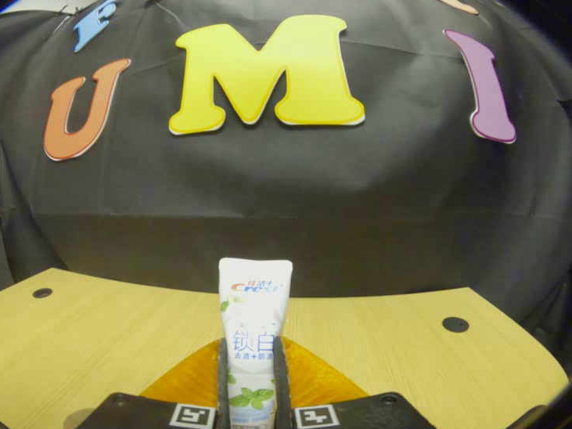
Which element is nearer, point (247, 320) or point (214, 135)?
point (247, 320)

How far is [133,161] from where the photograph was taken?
0.424m

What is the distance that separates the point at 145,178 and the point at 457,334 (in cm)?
64.9

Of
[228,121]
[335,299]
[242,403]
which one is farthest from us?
[335,299]

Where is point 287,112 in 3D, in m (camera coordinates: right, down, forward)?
(0.007, -0.197, 0.398)

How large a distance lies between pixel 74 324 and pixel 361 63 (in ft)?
2.370

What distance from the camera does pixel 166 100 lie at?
16.20 inches

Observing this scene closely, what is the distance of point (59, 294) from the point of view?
0.346 meters

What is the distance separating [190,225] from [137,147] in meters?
0.213

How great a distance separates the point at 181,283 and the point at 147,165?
0.923 feet

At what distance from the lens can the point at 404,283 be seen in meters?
0.455

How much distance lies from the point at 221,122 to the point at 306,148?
0.518ft

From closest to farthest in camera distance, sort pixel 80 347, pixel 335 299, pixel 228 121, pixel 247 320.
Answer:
pixel 247 320 < pixel 80 347 < pixel 228 121 < pixel 335 299

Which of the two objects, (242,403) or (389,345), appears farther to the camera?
(389,345)

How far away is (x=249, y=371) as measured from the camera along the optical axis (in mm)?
104

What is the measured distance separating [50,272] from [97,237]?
24.9cm

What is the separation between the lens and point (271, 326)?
126mm

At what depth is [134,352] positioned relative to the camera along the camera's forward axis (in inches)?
9.69

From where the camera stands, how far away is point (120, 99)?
41.0 cm

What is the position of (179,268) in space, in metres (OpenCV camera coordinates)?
(-0.211, 0.122, 0.459)

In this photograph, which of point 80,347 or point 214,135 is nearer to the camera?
point 80,347

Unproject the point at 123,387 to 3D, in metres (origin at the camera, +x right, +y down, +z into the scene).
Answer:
(-0.181, 0.225, 0.175)

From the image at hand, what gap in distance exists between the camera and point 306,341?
32.1cm
